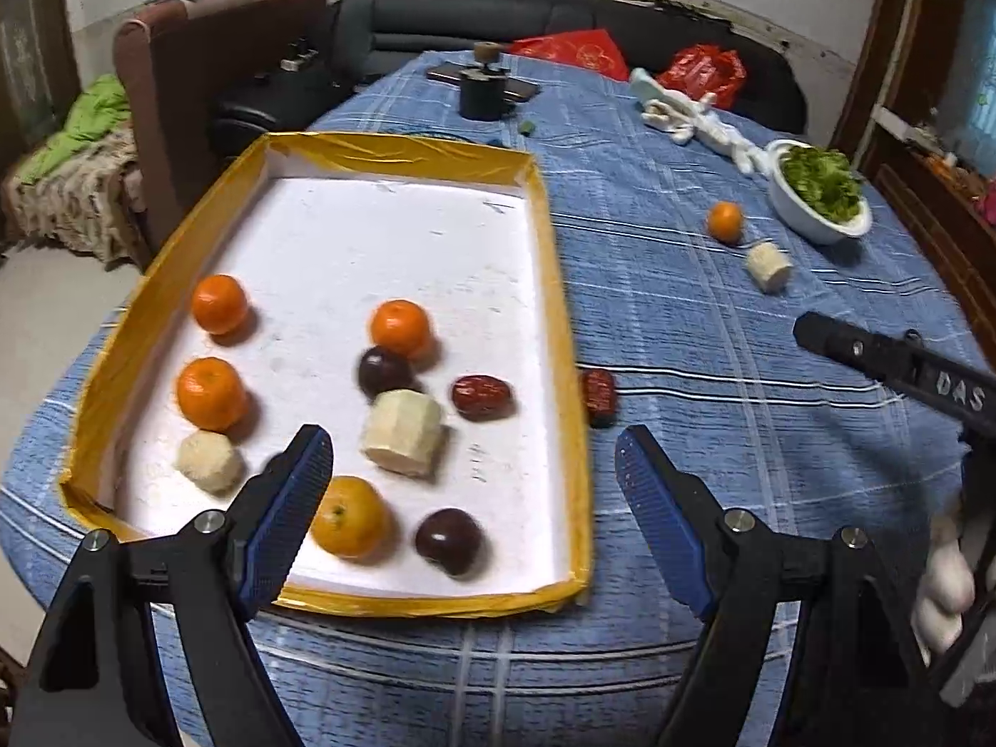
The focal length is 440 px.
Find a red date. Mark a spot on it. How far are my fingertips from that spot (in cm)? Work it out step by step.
Where the fingertips would meet: pixel (474, 426), depth: about 13.1 cm
Red date: pixel (478, 397), depth: about 20.4 cm
Forward = object depth - fingertip depth = 20.4 - 13.1 = 7.3 cm
Right of the fingertips: about 0.2 cm
Down from the fingertips: about 0.5 cm
Distance = sqrt(forward^2 + right^2 + down^2) = sqrt(7.3^2 + 0.2^2 + 0.5^2) = 7.3 cm
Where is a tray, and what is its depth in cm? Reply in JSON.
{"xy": [327, 225], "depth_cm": 30.4}
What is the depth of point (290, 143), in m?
0.321
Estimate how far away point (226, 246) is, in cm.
27.6
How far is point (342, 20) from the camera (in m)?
1.302
